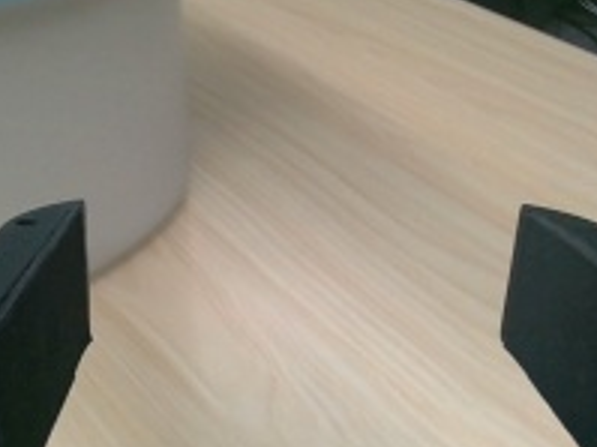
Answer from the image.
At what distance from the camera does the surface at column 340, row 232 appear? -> That's 34 cm.
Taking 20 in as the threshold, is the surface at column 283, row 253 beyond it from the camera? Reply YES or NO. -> NO
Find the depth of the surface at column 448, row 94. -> The surface at column 448, row 94 sits about 43 cm away.
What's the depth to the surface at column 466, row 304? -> Looks like 31 cm.
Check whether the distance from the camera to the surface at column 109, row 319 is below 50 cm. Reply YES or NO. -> YES
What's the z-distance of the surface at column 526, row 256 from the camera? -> It's 10 cm away.
